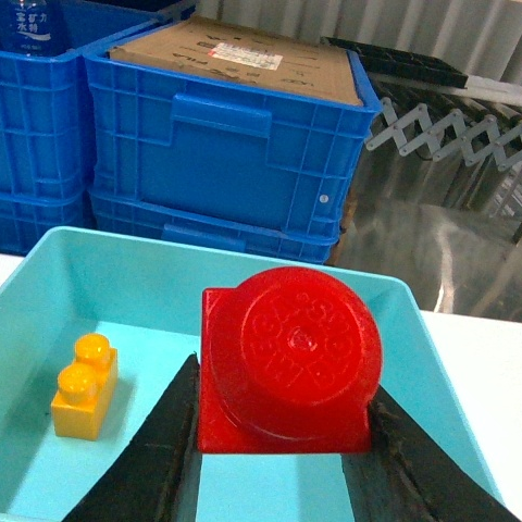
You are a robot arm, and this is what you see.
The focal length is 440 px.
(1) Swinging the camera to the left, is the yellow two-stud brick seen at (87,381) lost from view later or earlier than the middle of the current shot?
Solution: later
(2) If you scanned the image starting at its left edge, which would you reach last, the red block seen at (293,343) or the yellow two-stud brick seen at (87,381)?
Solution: the red block
